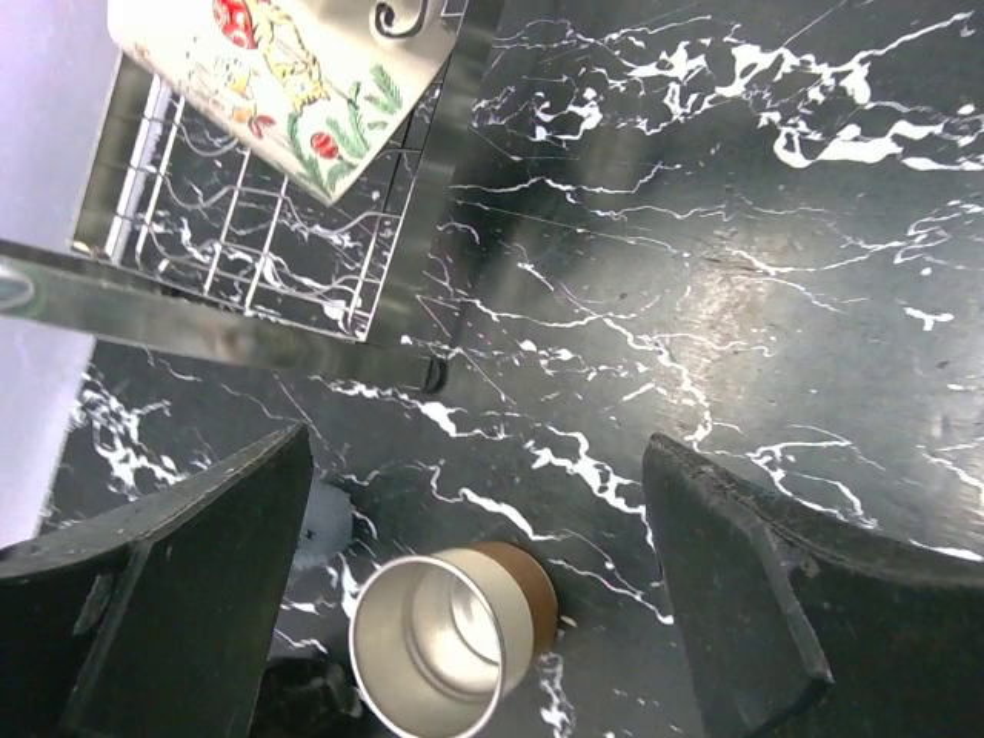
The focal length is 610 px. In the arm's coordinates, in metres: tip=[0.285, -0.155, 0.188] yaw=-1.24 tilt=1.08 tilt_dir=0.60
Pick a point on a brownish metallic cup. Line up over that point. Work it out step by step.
Brownish metallic cup: pixel (448, 631)
Going straight down, the gripper lands at: (632, 456)
Gap right in the picture ~ -0.103 m
Gap up in the picture ~ -0.096 m
Picture right, in the arm's axes = (cos(yaw), sin(yaw)) = (cos(-1.24), sin(-1.24)) = (0.325, -0.946)
Picture up, in the arm's axes = (-sin(yaw), cos(yaw)) = (0.946, 0.325)
Move = gap right * picture right + gap up * picture up = -0.103 * (0.325, -0.946) + (-0.096) * (0.946, 0.325) = (-0.124, 0.066) m
Goal = tip + move = (0.285, -0.155) + (-0.124, 0.066) = (0.161, -0.089) m
Distance to move = sqrt((-0.124)**2 + 0.066**2) = 0.140 m
Lined up to begin with (within 0.02 m)? 0.140 >= 0.02, so no
